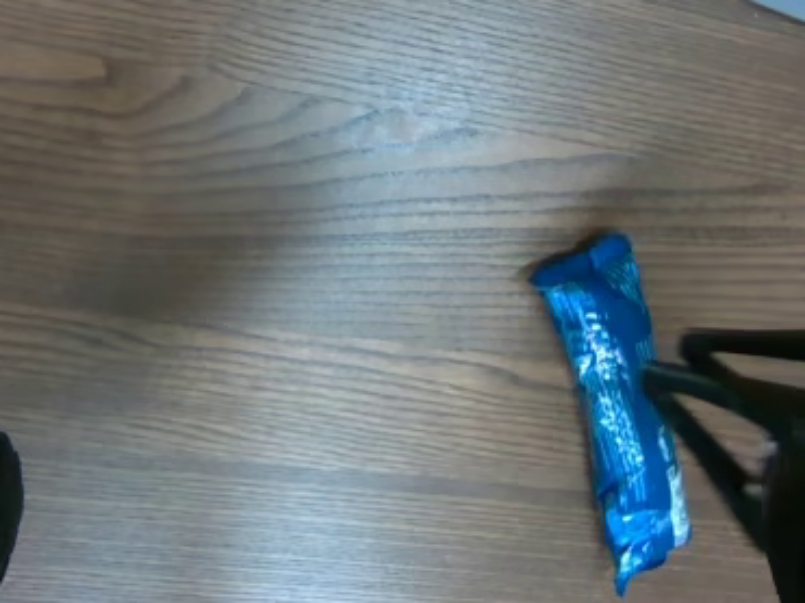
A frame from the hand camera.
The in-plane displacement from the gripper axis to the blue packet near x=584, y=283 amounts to 10 cm right and 12 cm down.
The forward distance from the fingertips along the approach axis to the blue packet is 25 cm.
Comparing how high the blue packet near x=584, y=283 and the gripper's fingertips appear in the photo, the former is higher.
